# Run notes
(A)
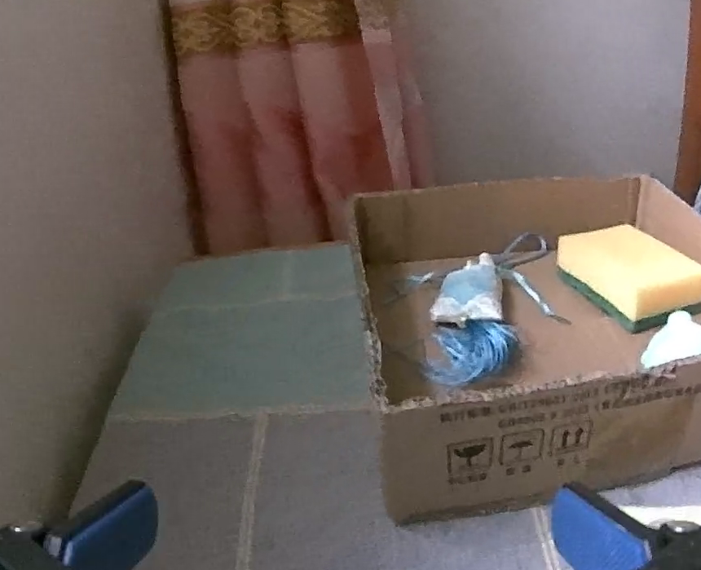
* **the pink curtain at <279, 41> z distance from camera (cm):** 70
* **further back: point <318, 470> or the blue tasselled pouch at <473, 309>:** blue tasselled pouch at <473, 309>
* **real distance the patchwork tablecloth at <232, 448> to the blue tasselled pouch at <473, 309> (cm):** 17
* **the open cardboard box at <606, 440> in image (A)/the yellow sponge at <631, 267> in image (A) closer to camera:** open cardboard box
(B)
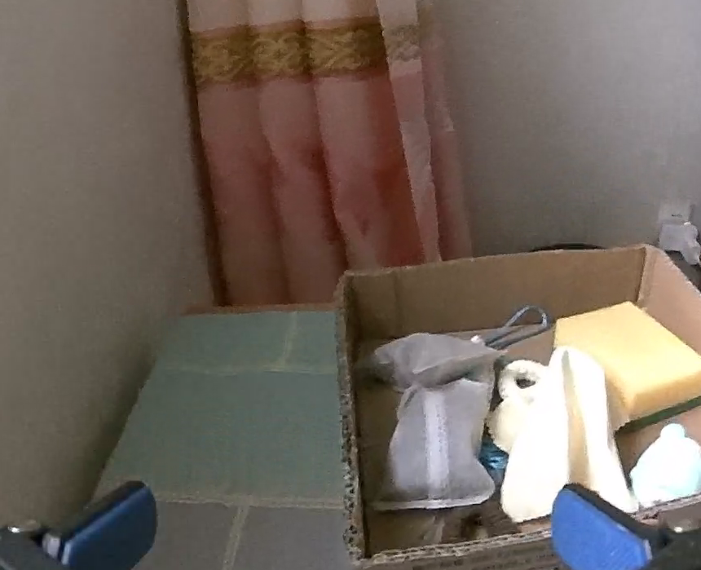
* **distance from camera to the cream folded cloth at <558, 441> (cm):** 31
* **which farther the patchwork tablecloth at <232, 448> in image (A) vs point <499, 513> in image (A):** patchwork tablecloth at <232, 448> in image (A)
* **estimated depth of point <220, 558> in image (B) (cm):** 32
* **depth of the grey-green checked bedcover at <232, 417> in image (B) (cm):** 42
